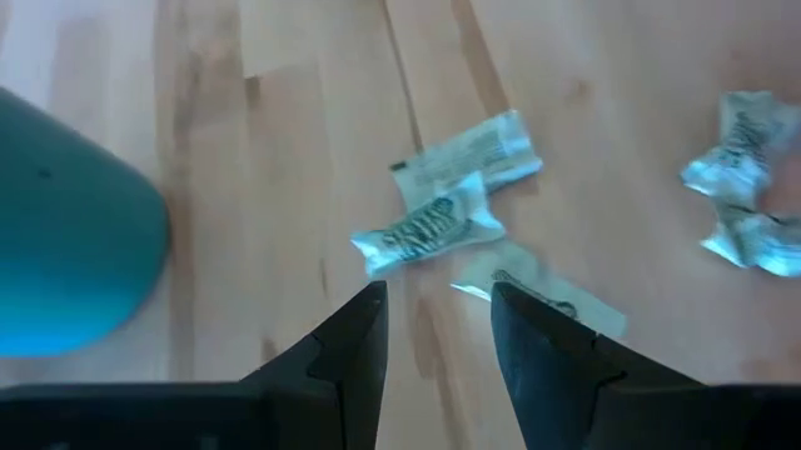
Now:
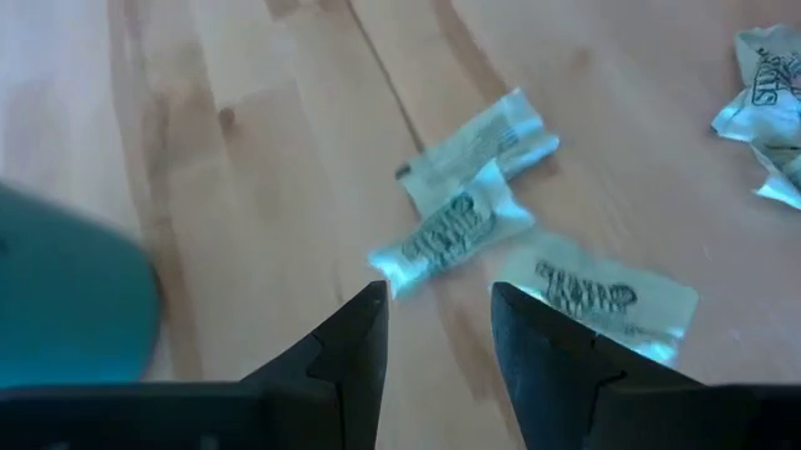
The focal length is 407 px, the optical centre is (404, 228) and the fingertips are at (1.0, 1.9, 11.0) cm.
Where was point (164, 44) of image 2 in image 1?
[207, 9]
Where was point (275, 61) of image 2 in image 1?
[305, 41]
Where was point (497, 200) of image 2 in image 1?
[474, 208]
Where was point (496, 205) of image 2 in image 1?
[472, 212]
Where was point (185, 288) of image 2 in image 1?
[192, 239]
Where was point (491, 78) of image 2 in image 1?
[497, 94]
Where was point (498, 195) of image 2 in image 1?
[476, 203]
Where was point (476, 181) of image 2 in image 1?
[459, 187]
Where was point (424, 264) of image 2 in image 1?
[399, 253]
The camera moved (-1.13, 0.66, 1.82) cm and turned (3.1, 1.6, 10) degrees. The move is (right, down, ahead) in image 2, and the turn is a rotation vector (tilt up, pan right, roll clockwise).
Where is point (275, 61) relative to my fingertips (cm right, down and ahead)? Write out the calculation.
Match in image 1: (305, 41)
Lens distortion: small
With the camera's turn undone = (305, 41) rotated by (-3.1, -1.6, -10) degrees = (266, 86)
Shift in y = 86 − 61 = 25 px
Pixels from centre = 86 − 228 = -142 px
Depth = (focal length × move down − pixels from centre × move ahead) / shift = (407 × 0.66 − (-142) × 1.82) / 25 = (268.62 − (-258.44)) / 25 = 527.06 / 25 = 21.1 cm
Right of the camera = (x − centre x) × depth / focal length = (275 − 404) × 21.1 / 407 = -6.7 cm
Down from the camera = (y − centre y) × depth / focal length = (61 − 228) × 21.1 / 407 = -8.7 cm
Offset = (right, down, depth) − fingertips = (-6.7, -8.7, 21.1) − (1.0, 1.9, 11.0) = (-7.7, -10.6, 10.1) cm
Between the fingers? no
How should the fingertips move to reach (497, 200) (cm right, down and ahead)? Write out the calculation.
Match in image 1: (474, 208)
Lens distortion: small
With the camera's turn undone = (474, 208) rotated by (-3.1, -1.6, -10) degrees = (460, 219)
Shift in x = 460 − 497 = -37 px
Pixels from centre = 460 − 404 = 56 px
Depth = (focal length × move right − pixels from centre × move ahead) / shift = (407 × (-1.13) − 56 × 1.82) / (-37) = (-459.91 − 101.92) / (-37) = -561.83 / (-37) = 15.2 cm
Right of the camera = (x − centre x) × depth / focal length = (497 − 404) × 15.2 / 407 = 3.5 cm
Down from the camera = (y − centre y) × depth / focal length = (200 − 228) × 15.2 / 407 = -1.0 cm
Offset = (right, down, depth) − fingertips = (3.5, -1.0, 15.2) − (1.0, 1.9, 11.0) = (2.5, -2.9, 4.2) cm
Between the fingers? no
